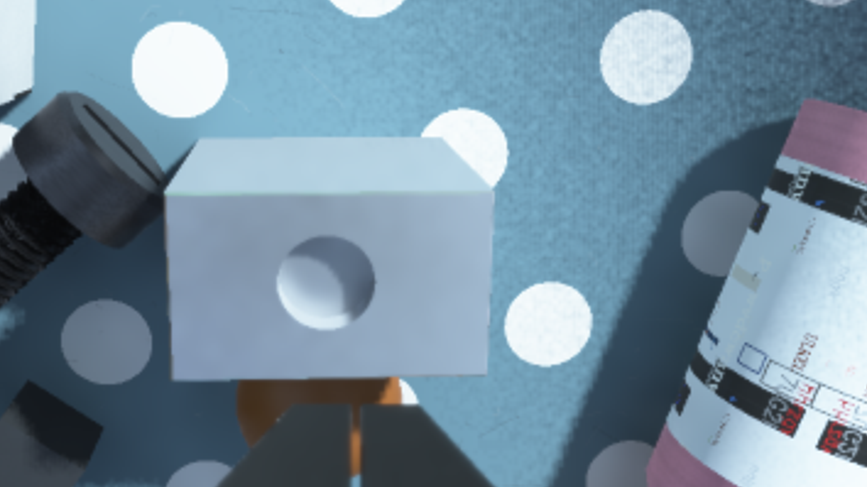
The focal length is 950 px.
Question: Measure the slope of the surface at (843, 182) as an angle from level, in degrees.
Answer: 60 deg.

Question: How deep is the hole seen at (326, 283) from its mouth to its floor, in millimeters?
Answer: 7 millimetres.

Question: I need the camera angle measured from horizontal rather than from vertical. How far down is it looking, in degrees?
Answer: 73 deg.

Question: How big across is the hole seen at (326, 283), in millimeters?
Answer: 19 millimetres.

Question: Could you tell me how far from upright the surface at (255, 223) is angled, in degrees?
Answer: 90 deg.

